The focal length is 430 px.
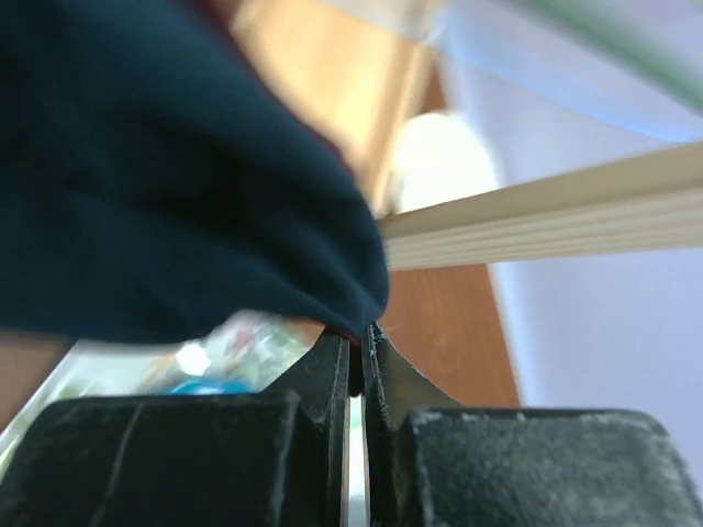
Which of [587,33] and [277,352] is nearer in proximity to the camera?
[277,352]

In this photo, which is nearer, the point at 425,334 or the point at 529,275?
the point at 425,334

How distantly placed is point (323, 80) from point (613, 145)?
0.394 meters

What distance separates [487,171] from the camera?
67.4 centimetres

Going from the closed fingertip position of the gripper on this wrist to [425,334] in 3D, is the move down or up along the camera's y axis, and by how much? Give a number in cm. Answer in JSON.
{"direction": "down", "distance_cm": 7.6}

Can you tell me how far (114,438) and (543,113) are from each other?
0.710 meters

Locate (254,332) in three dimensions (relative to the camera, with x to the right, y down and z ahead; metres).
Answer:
(-0.120, 0.070, 0.488)

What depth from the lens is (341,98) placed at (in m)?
0.560

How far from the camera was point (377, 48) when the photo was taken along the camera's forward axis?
59.4 cm

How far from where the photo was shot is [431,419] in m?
0.033

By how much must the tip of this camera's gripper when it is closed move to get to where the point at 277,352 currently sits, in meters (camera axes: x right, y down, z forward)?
(-0.095, 0.078, 0.353)

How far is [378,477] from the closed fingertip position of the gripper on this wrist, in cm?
9.3

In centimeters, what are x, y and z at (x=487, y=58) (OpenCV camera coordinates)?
(20.0, -33.4, 67.6)

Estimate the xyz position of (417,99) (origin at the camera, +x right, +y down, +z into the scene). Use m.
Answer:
(0.086, -0.255, 0.642)

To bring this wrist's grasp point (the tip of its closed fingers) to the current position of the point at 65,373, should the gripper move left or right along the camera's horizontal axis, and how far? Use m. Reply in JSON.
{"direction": "left", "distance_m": 0.267}

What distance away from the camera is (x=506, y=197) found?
190mm

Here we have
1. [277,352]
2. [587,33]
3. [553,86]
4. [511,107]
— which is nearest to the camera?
[277,352]

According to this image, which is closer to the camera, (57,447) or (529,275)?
(57,447)

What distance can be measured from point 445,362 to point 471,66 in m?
0.478

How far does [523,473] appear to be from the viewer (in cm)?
3.0

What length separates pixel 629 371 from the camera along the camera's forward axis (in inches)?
25.17

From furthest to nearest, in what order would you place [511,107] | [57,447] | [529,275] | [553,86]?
[529,275] → [511,107] → [553,86] → [57,447]

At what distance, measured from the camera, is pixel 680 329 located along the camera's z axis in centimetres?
57.0

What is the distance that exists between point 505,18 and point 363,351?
0.693 m

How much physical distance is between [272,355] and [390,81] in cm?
40.4

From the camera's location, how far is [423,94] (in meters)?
0.648

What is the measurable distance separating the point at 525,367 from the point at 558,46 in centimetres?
51.5
